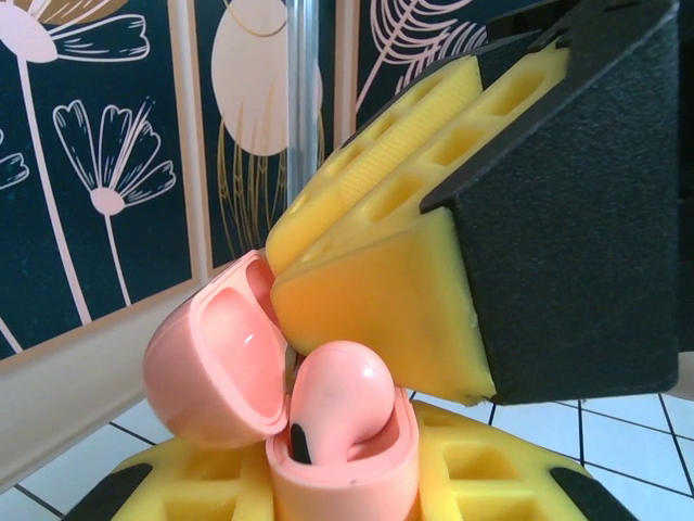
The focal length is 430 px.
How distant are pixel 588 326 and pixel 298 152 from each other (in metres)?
0.77

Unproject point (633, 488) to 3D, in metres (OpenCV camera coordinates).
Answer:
(0.293, 0.229, 0.431)

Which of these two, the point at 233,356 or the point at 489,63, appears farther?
the point at 489,63

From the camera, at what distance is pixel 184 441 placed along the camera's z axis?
0.08 m

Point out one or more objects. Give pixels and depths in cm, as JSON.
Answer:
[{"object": "pale pink earbud", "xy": [336, 396], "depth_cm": 6.2}]

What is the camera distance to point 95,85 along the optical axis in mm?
453

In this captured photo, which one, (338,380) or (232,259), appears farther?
(232,259)

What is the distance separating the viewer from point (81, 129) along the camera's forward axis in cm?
44.7

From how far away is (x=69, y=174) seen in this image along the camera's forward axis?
44.5cm

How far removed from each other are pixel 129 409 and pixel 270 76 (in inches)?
21.32

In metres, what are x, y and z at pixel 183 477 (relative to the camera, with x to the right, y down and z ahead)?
(-0.026, 0.034, 0.068)

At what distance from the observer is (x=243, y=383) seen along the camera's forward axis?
0.220 ft

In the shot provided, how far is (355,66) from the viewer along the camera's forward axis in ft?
2.38

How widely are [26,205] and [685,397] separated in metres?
0.82

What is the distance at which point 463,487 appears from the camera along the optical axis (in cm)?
6.3

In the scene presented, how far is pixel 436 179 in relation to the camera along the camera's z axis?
0.06m

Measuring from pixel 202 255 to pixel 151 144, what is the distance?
177mm

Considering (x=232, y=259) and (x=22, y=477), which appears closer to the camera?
(x=22, y=477)
